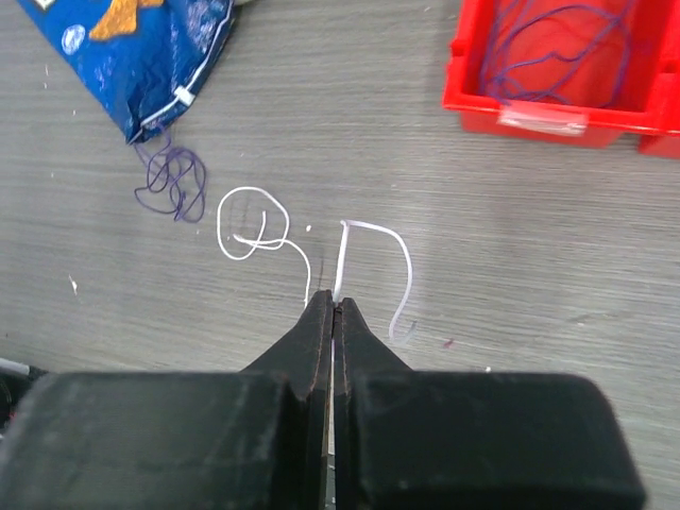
Measure the spot at pixel (401, 315) to the spot at pixel (498, 209), straight line. Give it in inches. Answer in a sentence.

In the real scene, the spot at pixel (401, 315) and the spot at pixel (498, 209) are separated by 4.4 in, point to point.

Check whether the distance from the camera to the spot at pixel (369, 30) exceeds 30 in. Answer yes or no.

No.

Guess how far the spot at pixel (622, 334) is from the lens. Give it in inches. Answer in a sentence.

From the lens, the spot at pixel (622, 334) is about 11.5 in away.

distance camera the spot at pixel (401, 315)
Give it in inches. Answer in a sentence.

The spot at pixel (401, 315) is at a depth of 13.3 in.

Depth to the spot at pixel (537, 236), please. Give it in inches. Answer in a sentence.

The camera is separated from the spot at pixel (537, 236) by 12.1 in.

Less than 30 in from the camera: is that where the spot at pixel (344, 114) is? Answer yes or no.

Yes.

Quick one: depth of the spot at pixel (498, 209) (inches)? Answer in a sentence.

Seen from the camera, the spot at pixel (498, 209) lies at a depth of 12.4 in.

What's the camera depth reading for the spot at pixel (321, 355) (inches)? Answer in a sentence.

From the viewpoint of this photo, the spot at pixel (321, 355) is 3.6 in away.

